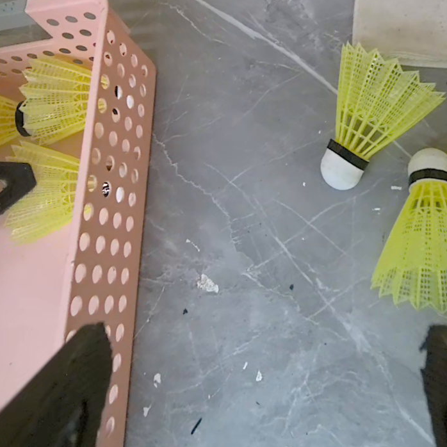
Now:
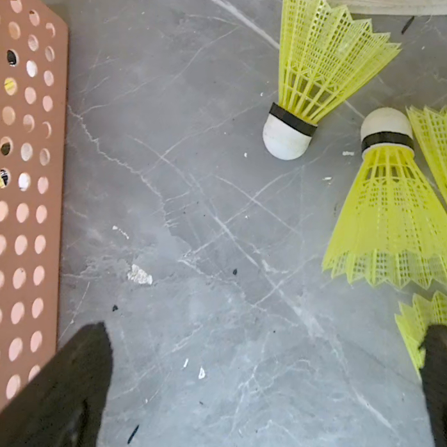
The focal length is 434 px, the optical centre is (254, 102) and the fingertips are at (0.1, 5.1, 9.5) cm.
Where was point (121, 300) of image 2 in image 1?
[191, 304]
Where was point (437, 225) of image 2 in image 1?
out of view
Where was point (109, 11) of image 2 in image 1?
[191, 56]
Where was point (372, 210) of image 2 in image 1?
[417, 238]
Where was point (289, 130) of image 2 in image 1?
[344, 163]
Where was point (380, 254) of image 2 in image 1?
[424, 280]
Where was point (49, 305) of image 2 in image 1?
[130, 302]
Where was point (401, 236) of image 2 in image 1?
[443, 264]
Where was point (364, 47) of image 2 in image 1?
[412, 94]
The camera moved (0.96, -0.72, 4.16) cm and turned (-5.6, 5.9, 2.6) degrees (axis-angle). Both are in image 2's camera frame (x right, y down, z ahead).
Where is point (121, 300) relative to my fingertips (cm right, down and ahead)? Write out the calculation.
In image 1: (191, 304)
Lens distortion: small
Corrected for the turn = (191, 304) rotated by (5.6, -5.9, -2.6) degrees = (156, 261)
Shift in y = 261 - 300 = -39 px
Pixels from centre = 261 - 102 = 159 px
Depth = (focal length * move down - pixels from centre * move ahead) / shift = (434 * (-0.72) - 159 * 4.16) / (-39) = (-312.48 - 661.44) / (-39) = -973.92 / (-39) = 25.0 cm
Right of the camera ~ -7.7 cm
Down from the camera ~ 10.6 cm
From the fingertips = (right, down, depth) - fingertips = (-7.7, 10.6, 25.0) - (0.1, 5.1, 9.5) = (-7.8, 5.5, 15.5) cm
Between the fingers? no
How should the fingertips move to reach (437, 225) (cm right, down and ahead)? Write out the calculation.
In image 1: out of view, so can't triangulate
Depth by eye ~ 18.6 cm
Right of the camera ~ 7.8 cm
Down from the camera ~ 4.9 cm
From the fingertips = (right, down, depth) - fingertips = (7.8, 4.9, 18.6) - (0.1, 5.1, 9.5) = (7.7, -0.2, 9.1) cm
Between the fingers? no
